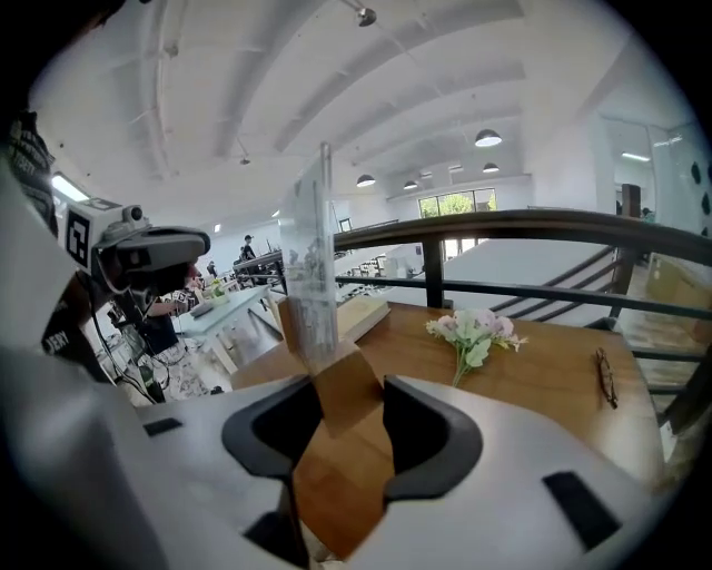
How much farther from the camera is pixel (230, 161) than pixel (503, 360)?
My estimate is 9 ft.
How far away from the viewer does pixel (245, 338) sit?
Around 7 ft.
How far away from the viewer does pixel (287, 148) sit?
I'd estimate 11 ft.
Tell me the distance from the viewpoint to pixel (224, 338).
It's about 7 ft away.
Is it pixel (429, 231) or pixel (397, 346) that's farther from the camera?
Pixel (429, 231).
